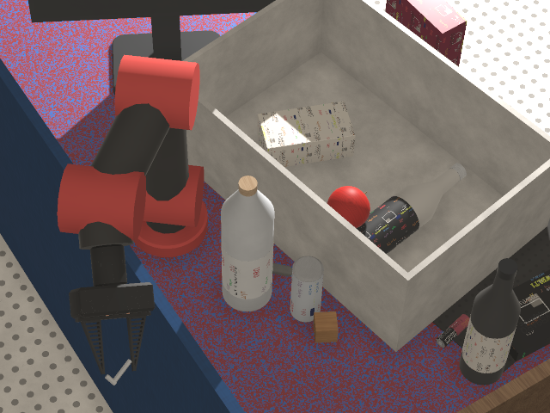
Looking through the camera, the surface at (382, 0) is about 3.87 m away.
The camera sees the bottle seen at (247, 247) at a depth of 2.33 m.
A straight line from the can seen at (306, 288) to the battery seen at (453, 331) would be 0.27 m long.
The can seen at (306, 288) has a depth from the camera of 2.39 m.
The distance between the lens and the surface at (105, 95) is 2.78 m.
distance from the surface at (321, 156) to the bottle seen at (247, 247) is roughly 0.40 m
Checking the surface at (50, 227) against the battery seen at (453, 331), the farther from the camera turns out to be the surface at (50, 227).
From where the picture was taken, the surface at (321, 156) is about 2.67 m away.
